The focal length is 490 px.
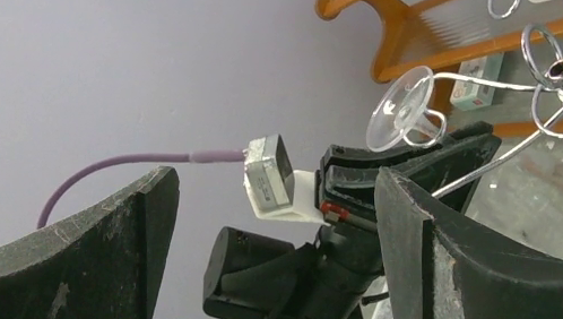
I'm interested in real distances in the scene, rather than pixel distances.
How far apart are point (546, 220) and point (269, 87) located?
47.6cm

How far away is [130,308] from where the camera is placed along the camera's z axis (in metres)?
0.11

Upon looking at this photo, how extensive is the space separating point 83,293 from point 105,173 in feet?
2.32

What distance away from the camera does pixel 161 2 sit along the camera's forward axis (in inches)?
30.97

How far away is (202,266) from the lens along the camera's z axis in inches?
31.85

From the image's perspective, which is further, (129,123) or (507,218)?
(129,123)

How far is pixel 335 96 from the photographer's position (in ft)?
2.97

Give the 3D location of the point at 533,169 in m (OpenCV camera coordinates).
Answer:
(0.338, 0.012, 0.651)

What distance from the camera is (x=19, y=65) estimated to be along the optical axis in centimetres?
71.1

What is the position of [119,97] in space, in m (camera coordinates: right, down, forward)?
(-0.252, -0.097, 0.763)

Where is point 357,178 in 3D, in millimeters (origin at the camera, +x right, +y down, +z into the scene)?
(53, 12, 343)

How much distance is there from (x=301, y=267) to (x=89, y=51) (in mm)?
531

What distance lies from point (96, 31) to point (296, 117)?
0.36 meters

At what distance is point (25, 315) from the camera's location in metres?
0.07

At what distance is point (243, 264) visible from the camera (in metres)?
0.39

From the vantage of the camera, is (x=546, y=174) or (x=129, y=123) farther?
(x=129, y=123)

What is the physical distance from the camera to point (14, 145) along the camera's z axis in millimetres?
709

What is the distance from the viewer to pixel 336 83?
90.7 cm

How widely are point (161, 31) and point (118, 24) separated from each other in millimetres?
66

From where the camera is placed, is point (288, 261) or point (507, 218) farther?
point (507, 218)

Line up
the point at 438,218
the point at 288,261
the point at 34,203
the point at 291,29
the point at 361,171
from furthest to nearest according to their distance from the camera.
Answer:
the point at 291,29, the point at 34,203, the point at 288,261, the point at 361,171, the point at 438,218

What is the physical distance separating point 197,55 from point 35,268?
76.3 cm

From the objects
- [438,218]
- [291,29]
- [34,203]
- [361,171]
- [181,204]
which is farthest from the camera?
[291,29]
